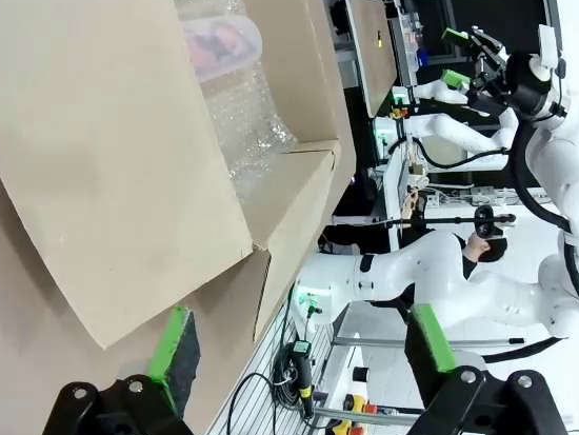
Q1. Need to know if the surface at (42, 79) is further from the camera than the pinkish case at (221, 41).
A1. no

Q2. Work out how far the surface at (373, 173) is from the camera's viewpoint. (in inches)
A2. 81.1 in

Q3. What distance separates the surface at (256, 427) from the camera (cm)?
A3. 71.6 cm

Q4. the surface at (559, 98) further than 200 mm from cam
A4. yes

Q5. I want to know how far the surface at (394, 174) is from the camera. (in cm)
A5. 216.6 cm

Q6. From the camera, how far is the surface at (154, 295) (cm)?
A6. 22.4 cm

